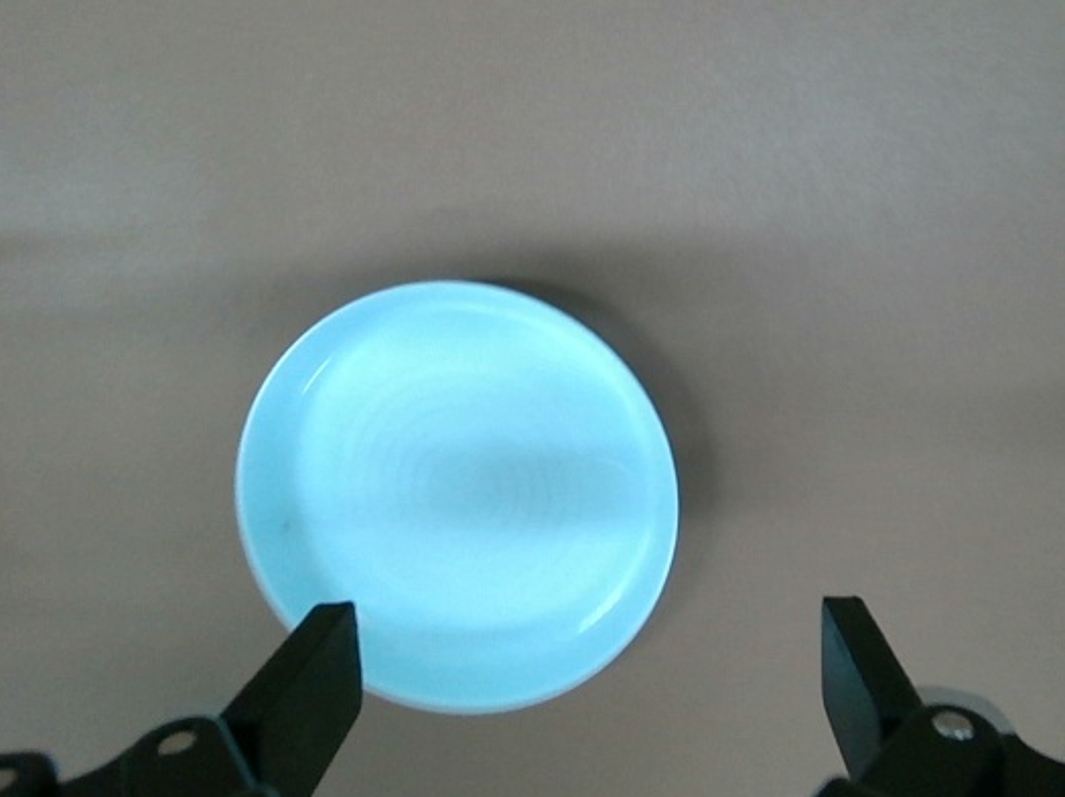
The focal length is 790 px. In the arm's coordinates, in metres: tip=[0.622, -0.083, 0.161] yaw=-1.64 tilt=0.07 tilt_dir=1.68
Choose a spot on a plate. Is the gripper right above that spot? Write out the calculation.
Plate: pixel (459, 495)
Where the gripper would land: (639, 422)
Offset right in the picture ≈ -0.080 m
Offset up in the picture ≈ -0.035 m
Picture right, in the arm's axes = (cos(yaw), sin(yaw)) = (cos(-1.64), sin(-1.64)) = (-0.069, -0.998)
Picture up, in the arm's axes = (-sin(yaw), cos(yaw)) = (0.998, -0.069)
Move = offset right · picture right + offset up · picture up = -0.080 · (-0.069, -0.998) + (-0.035) · (0.998, -0.069) = (-0.029, 0.082) m
New position = tip + move = (0.622, -0.083) + (-0.029, 0.082) = (0.593, -0.001) m
Distance to move = √((-0.029)² + 0.082²) = 0.087 m
Lined up (within 0.02 m)? 0.087 ≥ 0.02, so no
